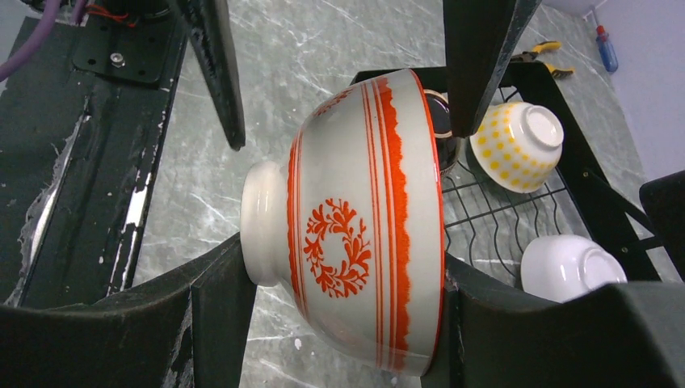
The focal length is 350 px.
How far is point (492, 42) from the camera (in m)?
0.115
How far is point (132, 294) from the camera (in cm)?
7.8
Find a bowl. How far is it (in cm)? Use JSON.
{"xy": [341, 210], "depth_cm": 9.3}
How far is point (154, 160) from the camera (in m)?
0.310
